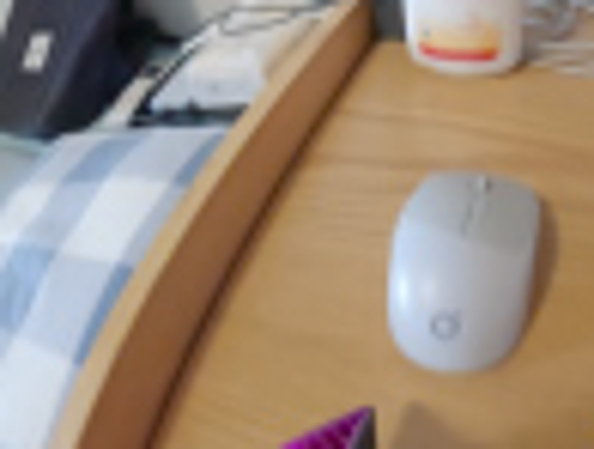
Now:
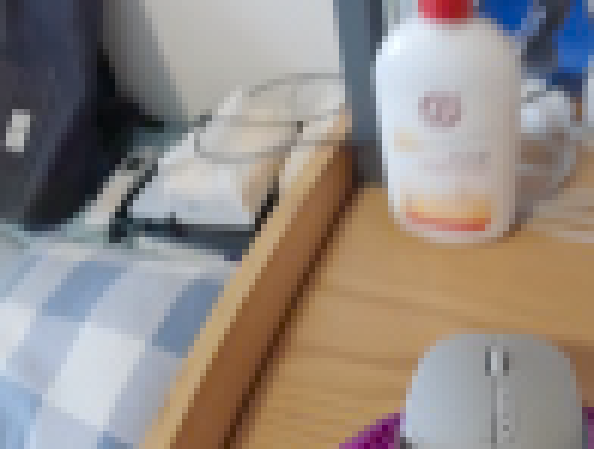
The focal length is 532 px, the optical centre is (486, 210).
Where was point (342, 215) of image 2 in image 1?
[361, 62]
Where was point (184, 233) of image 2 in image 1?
[203, 116]
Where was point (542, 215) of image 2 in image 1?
[545, 57]
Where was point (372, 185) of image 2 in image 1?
[390, 39]
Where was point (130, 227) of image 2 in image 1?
[149, 119]
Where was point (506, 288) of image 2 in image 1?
[513, 109]
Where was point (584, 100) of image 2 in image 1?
out of view
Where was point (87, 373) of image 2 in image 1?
[106, 218]
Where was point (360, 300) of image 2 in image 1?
[378, 121]
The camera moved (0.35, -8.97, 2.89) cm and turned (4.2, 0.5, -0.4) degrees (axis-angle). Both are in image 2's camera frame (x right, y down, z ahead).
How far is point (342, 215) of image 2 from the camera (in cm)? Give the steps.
Match in image 1: (361, 62)
Lens distortion: too large to triangulate
Estimated depth ≈ 37.2 cm
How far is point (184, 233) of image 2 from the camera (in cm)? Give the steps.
Match in image 1: (203, 116)
Lens distortion: too large to triangulate
Estimated depth ≈ 49.1 cm
